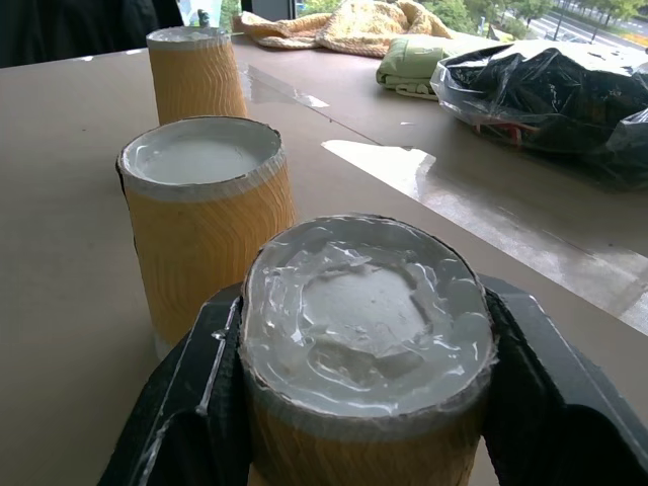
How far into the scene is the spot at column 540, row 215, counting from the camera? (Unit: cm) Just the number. 23.7
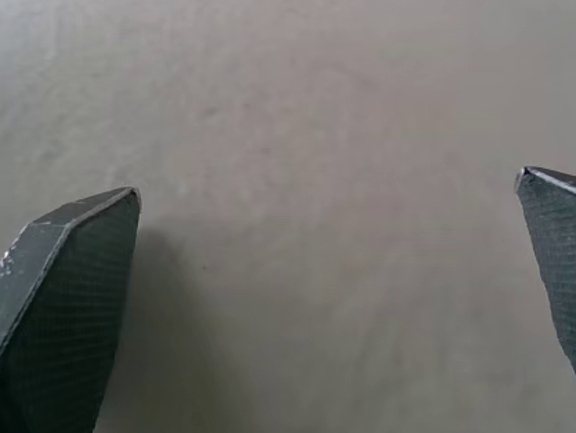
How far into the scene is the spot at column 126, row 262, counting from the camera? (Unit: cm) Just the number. 9.0
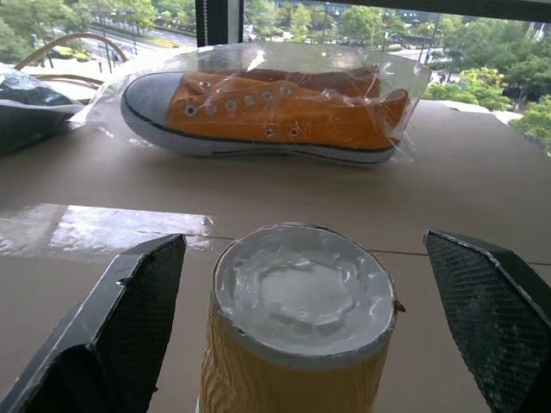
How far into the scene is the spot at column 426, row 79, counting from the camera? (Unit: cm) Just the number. 29.1
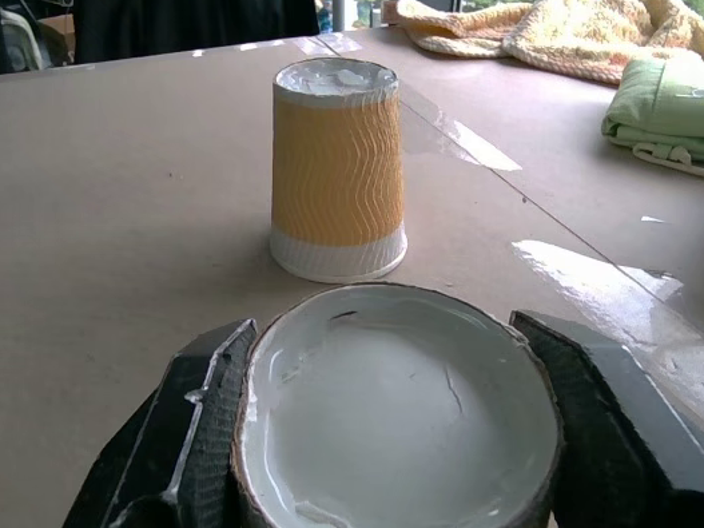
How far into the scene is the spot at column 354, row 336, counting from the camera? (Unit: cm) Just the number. 9.3
